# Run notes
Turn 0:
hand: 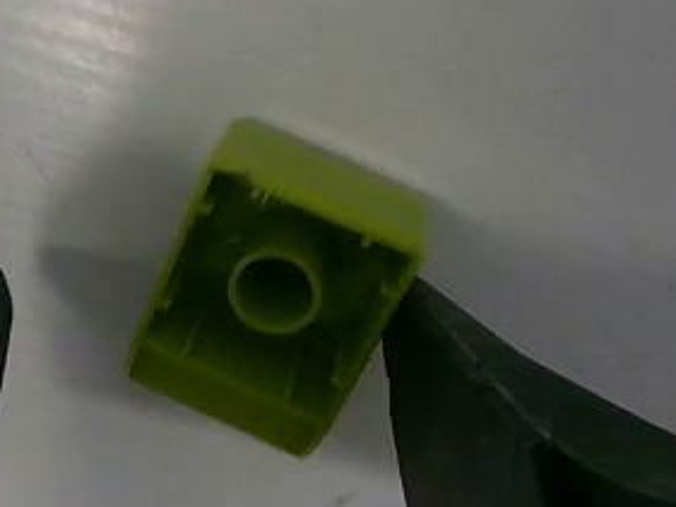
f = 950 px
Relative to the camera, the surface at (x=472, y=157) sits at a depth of 5.5 inches.
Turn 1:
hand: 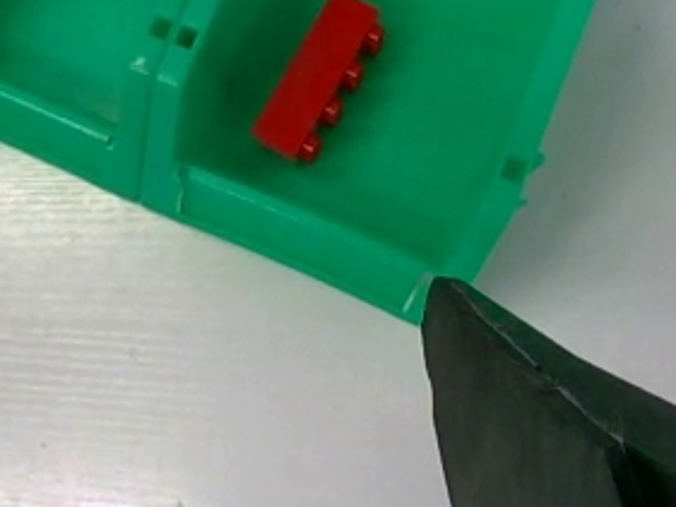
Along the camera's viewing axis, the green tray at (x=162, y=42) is 11.8 inches out.
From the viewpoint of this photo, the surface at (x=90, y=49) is 14.9 inches away.
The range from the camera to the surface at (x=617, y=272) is 14.4 inches.
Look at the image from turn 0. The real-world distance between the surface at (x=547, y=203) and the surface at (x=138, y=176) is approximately 2.4 inches.
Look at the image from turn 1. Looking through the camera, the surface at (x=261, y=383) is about 14.6 inches away.
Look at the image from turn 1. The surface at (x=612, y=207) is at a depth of 14.5 inches.
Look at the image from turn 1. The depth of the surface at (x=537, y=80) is 11.6 inches.
